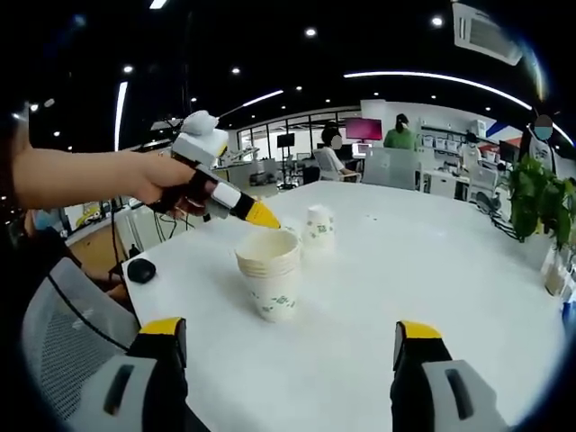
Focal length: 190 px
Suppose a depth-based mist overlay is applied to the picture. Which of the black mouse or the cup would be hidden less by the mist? The cup.
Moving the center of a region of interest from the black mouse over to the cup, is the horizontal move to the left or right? Right.
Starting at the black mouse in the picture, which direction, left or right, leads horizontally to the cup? Right.
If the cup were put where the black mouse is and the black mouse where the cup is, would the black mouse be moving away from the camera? No.
